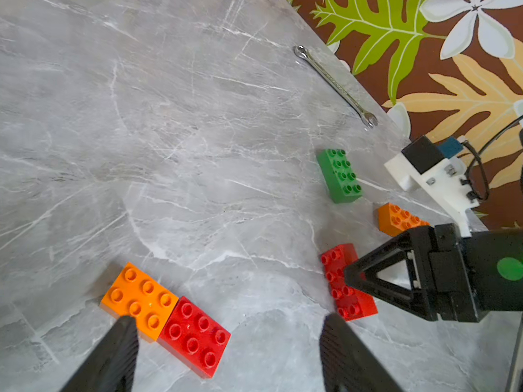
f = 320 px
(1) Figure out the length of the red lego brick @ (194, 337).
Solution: 4.8 centimeters
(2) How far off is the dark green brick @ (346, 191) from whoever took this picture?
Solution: 38.5 centimeters
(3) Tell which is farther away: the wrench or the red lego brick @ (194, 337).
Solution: the wrench
